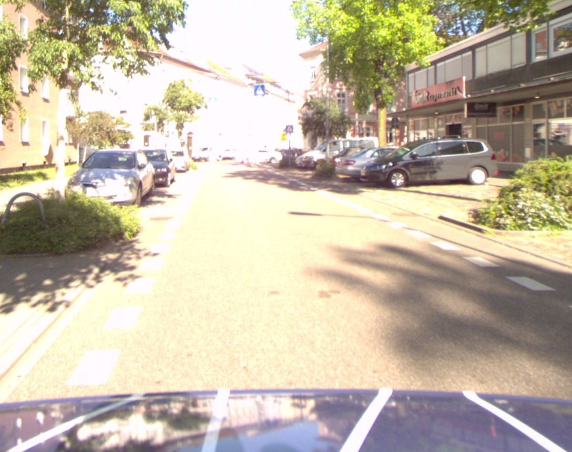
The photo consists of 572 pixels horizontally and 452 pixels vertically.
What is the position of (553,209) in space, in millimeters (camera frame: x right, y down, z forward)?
(4472, -349, 8928)

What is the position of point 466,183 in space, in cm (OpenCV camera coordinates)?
(670, -173, 1929)

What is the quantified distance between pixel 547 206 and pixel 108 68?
8061mm

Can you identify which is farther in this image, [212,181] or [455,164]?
[212,181]

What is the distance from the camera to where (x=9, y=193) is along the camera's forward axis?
14.8 metres

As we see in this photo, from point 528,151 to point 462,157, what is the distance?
7.07 metres

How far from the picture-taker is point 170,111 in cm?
3195

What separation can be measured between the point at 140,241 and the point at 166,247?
0.92m

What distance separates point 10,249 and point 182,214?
5314 mm

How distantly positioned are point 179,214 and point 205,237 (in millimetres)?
3159

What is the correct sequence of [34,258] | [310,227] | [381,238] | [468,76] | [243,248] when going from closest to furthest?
[34,258]
[243,248]
[381,238]
[310,227]
[468,76]

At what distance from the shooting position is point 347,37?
787 inches

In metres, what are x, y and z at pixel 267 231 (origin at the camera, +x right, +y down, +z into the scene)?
(-0.42, 0.07, 9.19)

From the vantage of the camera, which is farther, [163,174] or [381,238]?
[163,174]

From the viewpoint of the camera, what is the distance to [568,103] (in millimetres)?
20256

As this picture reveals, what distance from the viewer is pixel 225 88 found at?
68.8 m

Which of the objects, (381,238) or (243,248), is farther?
(381,238)

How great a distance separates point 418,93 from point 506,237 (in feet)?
69.8

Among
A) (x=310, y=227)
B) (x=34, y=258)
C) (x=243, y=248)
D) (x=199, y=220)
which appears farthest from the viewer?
(x=199, y=220)

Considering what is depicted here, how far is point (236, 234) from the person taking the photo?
9.02 metres

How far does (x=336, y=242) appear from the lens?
848 cm

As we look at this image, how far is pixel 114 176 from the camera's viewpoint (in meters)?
11.3

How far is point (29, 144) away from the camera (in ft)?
81.9
